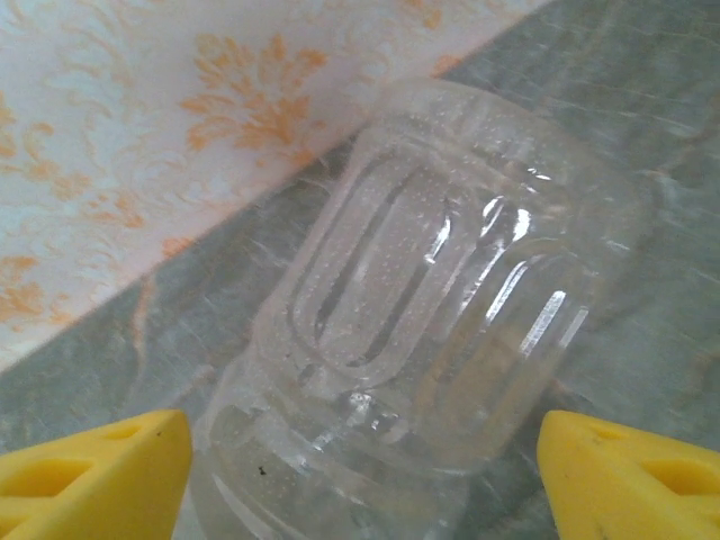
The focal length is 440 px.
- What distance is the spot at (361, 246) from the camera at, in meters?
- 0.161 m
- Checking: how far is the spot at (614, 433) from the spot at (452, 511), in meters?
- 0.064 m
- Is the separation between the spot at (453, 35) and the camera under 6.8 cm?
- no
